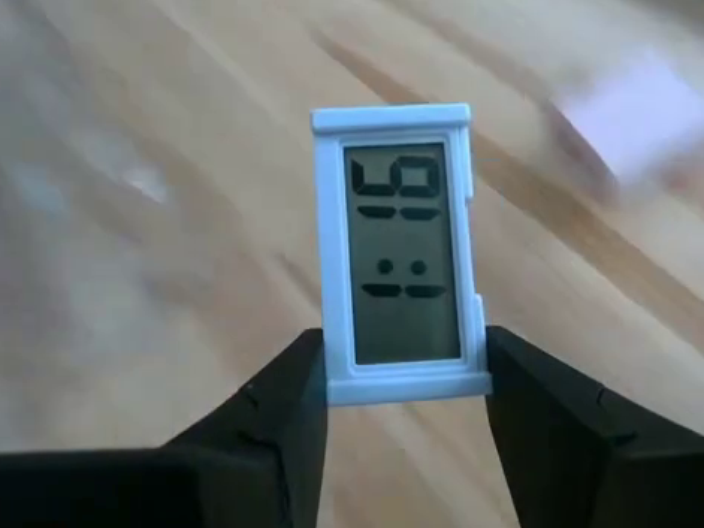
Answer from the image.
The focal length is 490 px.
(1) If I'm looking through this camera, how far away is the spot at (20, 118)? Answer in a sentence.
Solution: The spot at (20, 118) has a depth from the camera of 30.1 cm.
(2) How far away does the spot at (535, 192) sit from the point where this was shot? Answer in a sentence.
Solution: From where the picture was taken, the spot at (535, 192) is about 20.2 cm away.
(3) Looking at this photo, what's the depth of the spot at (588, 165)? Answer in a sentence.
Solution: The estimated depth of the spot at (588, 165) from the camera is 18.8 cm.
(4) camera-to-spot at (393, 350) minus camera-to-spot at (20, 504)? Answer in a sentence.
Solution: In this image, the spot at (393, 350) is behind the spot at (20, 504) by roughly 6.0 cm.
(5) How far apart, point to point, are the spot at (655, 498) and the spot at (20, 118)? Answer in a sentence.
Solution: The distance separating the spot at (655, 498) and the spot at (20, 118) is roughly 36.3 cm.
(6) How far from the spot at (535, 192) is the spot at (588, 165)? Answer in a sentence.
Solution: From the spot at (588, 165) to the spot at (535, 192) it is 2.3 cm.
